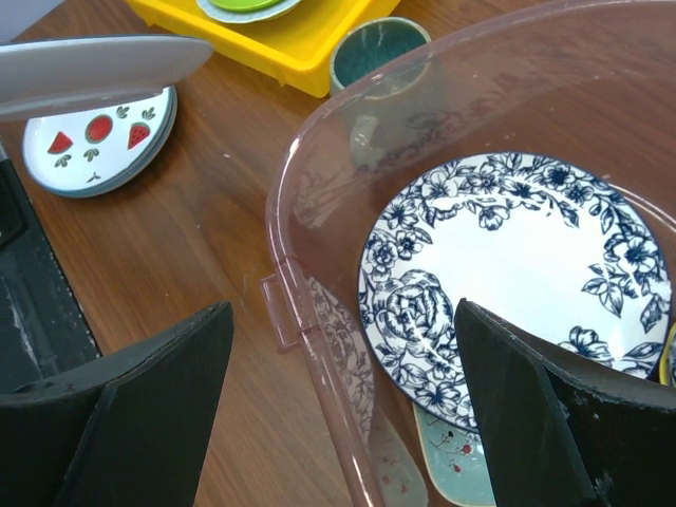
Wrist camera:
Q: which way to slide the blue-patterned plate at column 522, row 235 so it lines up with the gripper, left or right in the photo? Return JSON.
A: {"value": "left"}
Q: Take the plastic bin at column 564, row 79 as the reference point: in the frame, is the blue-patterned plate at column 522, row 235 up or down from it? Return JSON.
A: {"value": "down"}
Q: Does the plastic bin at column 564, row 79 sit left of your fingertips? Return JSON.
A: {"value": false}
